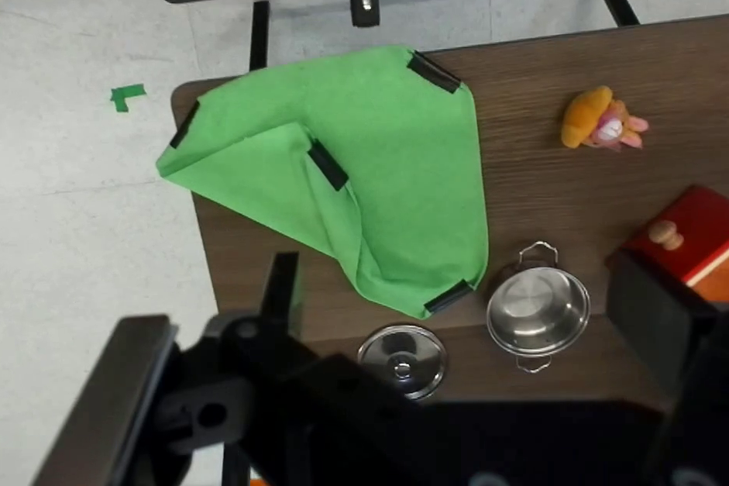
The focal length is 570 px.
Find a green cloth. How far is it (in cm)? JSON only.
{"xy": [401, 153], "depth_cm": 51.4}
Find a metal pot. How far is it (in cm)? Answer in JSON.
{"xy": [538, 312], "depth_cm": 57.4}
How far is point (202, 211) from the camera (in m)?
0.56
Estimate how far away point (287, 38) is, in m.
1.15
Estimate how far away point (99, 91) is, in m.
1.23
